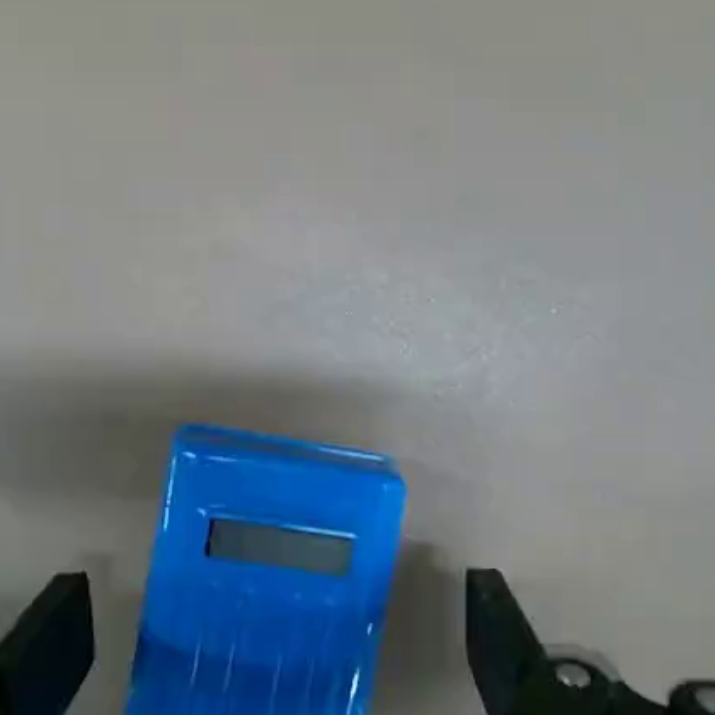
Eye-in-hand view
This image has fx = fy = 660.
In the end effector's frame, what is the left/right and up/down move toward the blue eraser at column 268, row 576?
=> left by 0.2 cm and up by 0.8 cm
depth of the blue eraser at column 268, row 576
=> 13.8 cm
